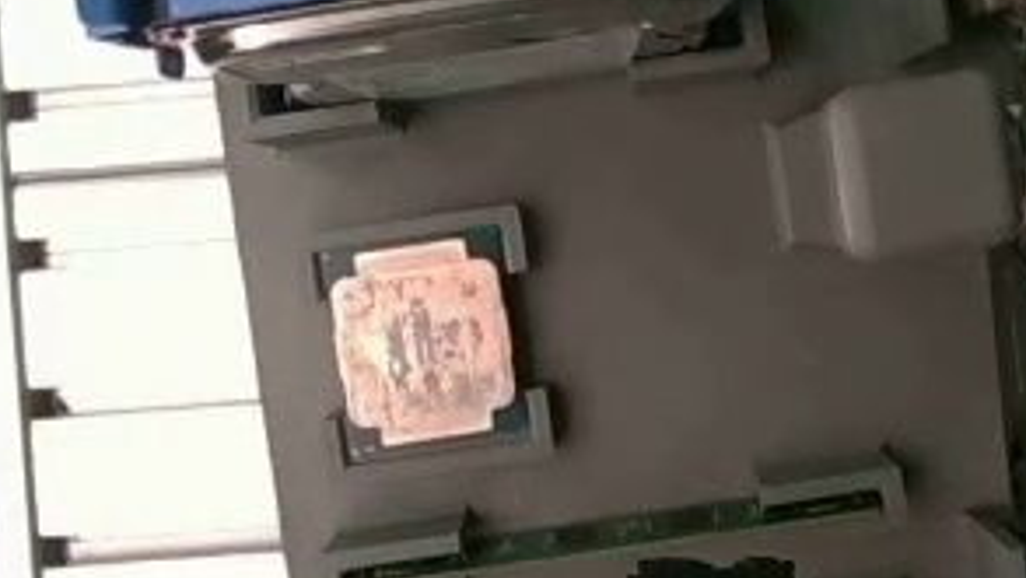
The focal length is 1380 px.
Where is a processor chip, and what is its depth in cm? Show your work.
Position in the image: (421, 317)
Opposite edges: (410, 248), (435, 439)
Size in pixels = sqrt((435 - 410)^2 + (439 - 248)^2) = 193 px
Physical size ≈ 4.8 cm
Distance = focal length * physical size / size in pixels = 1380 * 4.8 / 193 = 34.3 cm
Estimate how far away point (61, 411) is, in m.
0.37
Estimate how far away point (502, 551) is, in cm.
34.7
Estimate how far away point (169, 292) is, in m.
0.37
